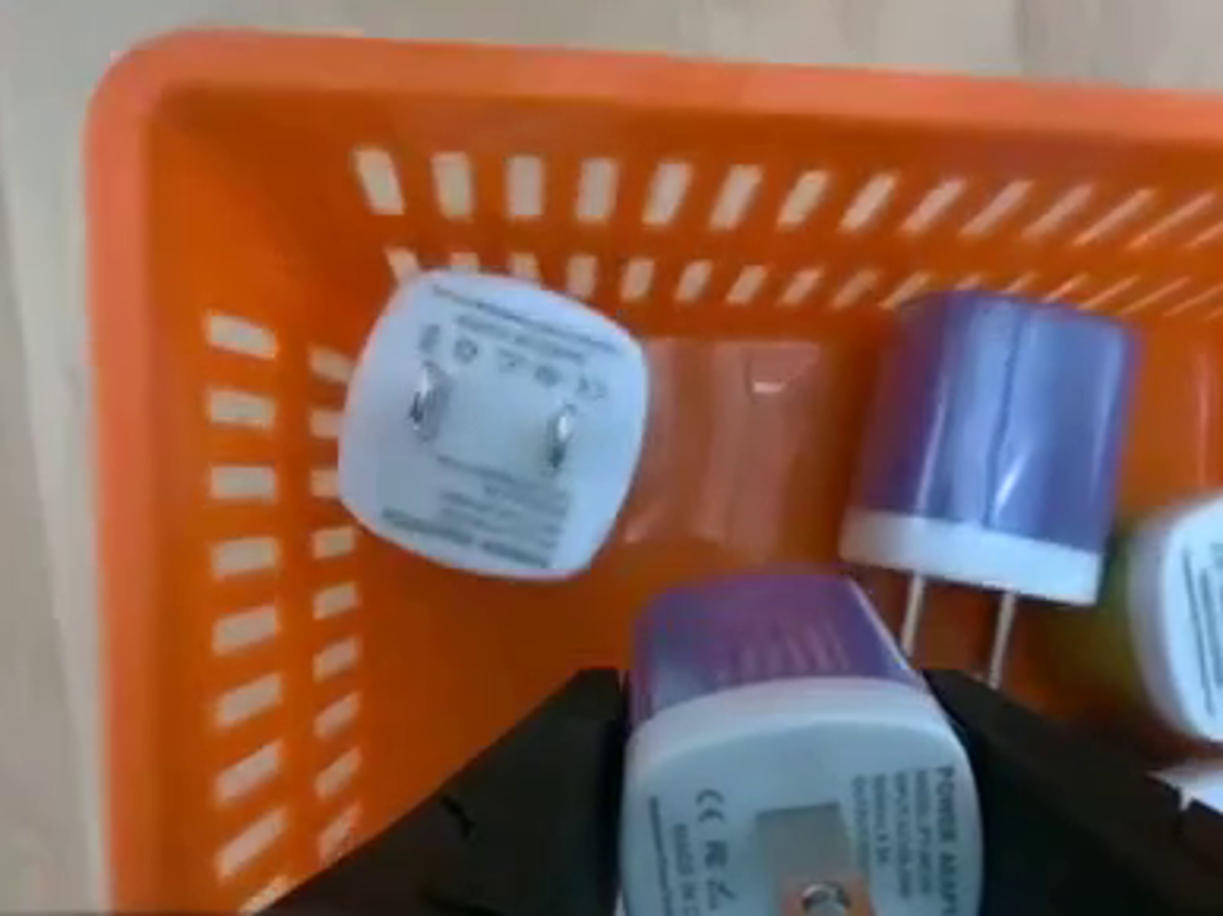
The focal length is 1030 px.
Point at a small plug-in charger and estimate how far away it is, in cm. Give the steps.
Position in the image: (494, 409)
Edge pixels: (352, 380), (634, 474)
Apparent size = sqrt((634 - 352)^2 + (474 - 380)^2) = 297 px
Real size ≈ 3.2 cm
Depth = focal length * real size / apparent size = 1030 * 3.2 / 297 = 11.1 cm
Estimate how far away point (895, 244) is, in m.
0.125
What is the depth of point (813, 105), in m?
0.097
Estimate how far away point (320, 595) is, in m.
0.127
